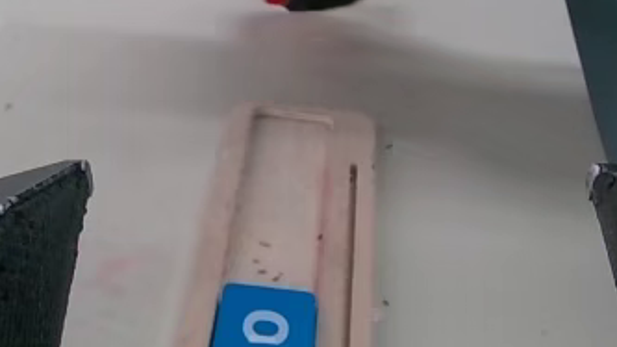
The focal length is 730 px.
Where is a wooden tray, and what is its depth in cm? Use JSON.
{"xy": [293, 171], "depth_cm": 27.7}
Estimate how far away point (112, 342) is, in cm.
21.9
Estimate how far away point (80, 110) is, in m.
0.29
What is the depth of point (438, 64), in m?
0.34
